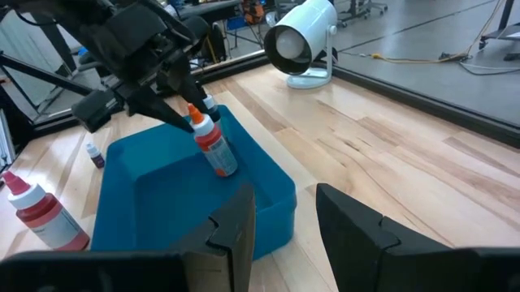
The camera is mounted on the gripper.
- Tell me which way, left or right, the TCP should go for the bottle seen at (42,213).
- Left.
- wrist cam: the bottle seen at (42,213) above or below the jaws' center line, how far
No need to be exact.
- Down by 107 millimetres.
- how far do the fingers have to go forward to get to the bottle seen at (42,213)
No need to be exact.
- 138 millimetres.
